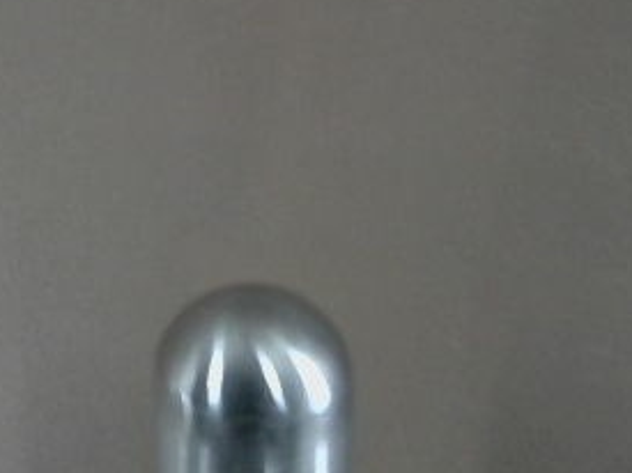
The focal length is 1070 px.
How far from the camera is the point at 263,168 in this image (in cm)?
18.8

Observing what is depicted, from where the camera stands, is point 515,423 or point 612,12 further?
point 515,423

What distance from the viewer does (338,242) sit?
192 mm

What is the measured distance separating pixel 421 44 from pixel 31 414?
0.103m

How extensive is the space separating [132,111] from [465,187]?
5.9 centimetres

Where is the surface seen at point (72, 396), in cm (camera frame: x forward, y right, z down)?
(20.6, -4.7, 3.1)

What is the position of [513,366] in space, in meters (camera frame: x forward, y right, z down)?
(0.199, 0.034, 0.023)

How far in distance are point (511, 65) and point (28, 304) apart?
98 millimetres

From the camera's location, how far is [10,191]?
193 mm

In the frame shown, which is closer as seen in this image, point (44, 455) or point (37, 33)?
point (37, 33)

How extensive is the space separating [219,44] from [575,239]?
2.71 inches

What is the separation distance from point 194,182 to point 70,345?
0.136ft

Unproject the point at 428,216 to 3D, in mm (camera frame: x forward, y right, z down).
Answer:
(190, 19, -4)

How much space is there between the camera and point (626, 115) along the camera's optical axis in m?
0.181

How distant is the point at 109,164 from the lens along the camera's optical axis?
190 millimetres

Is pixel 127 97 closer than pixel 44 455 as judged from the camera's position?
Yes

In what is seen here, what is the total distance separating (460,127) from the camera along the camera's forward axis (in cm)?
18.4

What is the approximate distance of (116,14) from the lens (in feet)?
0.592

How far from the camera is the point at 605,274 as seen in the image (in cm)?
19.1

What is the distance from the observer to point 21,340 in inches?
7.99
